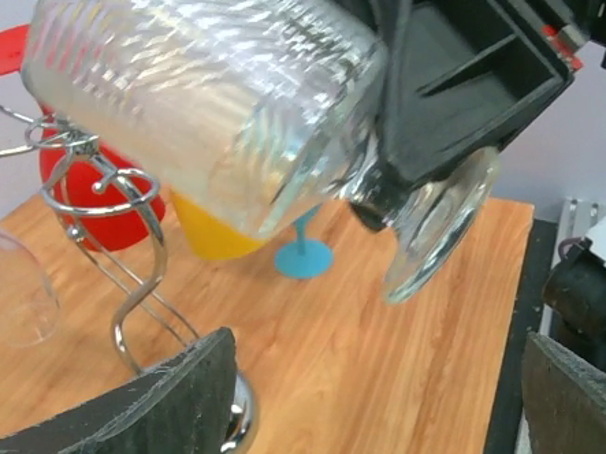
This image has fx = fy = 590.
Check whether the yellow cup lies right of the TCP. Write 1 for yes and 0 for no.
0
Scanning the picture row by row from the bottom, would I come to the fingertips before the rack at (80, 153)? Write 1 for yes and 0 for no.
1
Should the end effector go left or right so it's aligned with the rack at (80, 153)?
left
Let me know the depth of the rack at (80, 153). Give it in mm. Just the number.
373
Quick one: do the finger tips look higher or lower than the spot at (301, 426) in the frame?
higher
